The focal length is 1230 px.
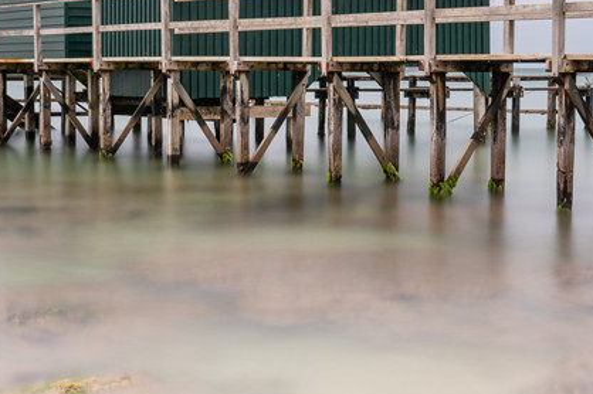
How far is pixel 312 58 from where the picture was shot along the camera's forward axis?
55.1 ft

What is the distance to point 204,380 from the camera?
730 centimetres

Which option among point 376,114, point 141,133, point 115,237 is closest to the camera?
point 115,237

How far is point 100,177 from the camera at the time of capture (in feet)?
61.8

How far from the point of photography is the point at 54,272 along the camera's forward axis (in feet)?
35.7

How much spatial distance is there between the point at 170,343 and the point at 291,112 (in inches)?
411

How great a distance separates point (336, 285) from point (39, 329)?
2.65 m

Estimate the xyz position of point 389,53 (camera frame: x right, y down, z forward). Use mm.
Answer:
(1739, -2704, 23128)

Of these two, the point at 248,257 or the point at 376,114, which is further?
the point at 376,114

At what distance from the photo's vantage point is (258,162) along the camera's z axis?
814 inches

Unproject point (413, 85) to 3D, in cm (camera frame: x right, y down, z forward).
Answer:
(278, -265, 2935)

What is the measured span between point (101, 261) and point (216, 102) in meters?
12.8

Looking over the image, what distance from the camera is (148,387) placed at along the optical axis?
23.4 ft

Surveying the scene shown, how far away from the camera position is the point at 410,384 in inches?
285

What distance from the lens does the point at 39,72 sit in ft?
79.3

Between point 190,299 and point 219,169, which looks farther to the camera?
point 219,169

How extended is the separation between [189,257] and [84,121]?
25.1 metres

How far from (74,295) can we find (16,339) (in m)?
1.57

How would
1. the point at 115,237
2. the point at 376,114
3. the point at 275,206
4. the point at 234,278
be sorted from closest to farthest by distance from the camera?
1. the point at 234,278
2. the point at 115,237
3. the point at 275,206
4. the point at 376,114

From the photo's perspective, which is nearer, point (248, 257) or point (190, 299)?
point (190, 299)

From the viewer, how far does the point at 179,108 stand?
67.6ft

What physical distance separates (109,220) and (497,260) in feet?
15.9

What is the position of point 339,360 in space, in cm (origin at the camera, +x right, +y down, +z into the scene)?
(27, 102, 773)
